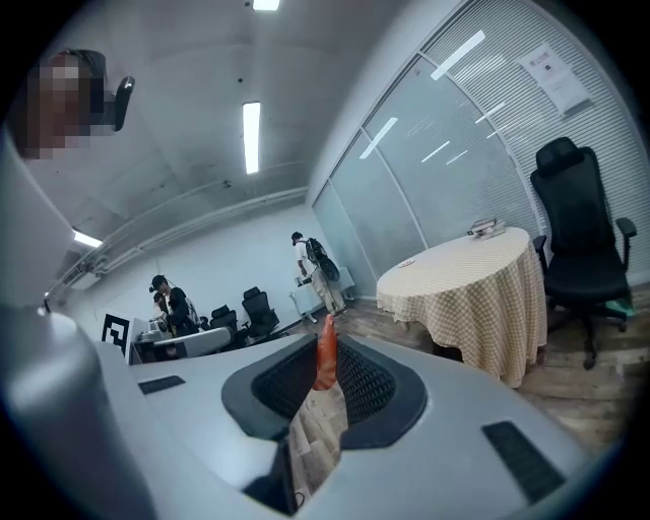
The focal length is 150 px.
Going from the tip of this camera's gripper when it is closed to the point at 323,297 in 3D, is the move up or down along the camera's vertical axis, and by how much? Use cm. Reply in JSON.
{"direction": "down", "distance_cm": 61.0}

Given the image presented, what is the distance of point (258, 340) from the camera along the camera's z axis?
2.433 meters

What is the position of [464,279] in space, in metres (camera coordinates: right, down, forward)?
(0.532, 0.075, 0.474)

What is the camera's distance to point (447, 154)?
0.970 meters

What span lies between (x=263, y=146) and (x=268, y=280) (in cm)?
274.1

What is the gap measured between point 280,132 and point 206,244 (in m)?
2.730

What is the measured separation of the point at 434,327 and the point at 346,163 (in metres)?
2.304

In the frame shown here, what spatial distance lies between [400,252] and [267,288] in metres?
2.605

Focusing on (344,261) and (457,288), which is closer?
(457,288)

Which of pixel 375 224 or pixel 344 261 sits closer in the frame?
pixel 375 224

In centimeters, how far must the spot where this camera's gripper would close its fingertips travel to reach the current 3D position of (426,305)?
63.3

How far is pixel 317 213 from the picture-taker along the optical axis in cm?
344.7

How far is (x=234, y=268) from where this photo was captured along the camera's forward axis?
9.639ft

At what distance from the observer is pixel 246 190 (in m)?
3.054

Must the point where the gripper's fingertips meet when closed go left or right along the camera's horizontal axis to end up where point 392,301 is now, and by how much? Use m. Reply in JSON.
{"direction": "right", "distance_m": 0.338}

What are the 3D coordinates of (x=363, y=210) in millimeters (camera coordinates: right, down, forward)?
(542, -739, 2191)

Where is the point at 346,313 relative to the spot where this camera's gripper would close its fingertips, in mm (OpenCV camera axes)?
(378, 917, 2616)

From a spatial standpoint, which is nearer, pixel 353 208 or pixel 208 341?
pixel 208 341

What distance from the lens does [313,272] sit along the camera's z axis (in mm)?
2689

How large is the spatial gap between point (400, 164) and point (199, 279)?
3903mm

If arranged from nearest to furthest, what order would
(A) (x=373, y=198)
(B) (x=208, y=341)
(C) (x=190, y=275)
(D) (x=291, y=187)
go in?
1. (B) (x=208, y=341)
2. (A) (x=373, y=198)
3. (C) (x=190, y=275)
4. (D) (x=291, y=187)

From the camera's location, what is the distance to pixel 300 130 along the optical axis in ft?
8.051

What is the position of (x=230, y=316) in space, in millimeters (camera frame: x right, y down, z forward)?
(-1604, 930, 2233)

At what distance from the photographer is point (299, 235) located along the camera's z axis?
2979 millimetres

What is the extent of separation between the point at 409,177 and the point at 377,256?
1.242 metres

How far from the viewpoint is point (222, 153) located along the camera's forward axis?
2.256m

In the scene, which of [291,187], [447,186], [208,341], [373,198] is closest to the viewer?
[208,341]
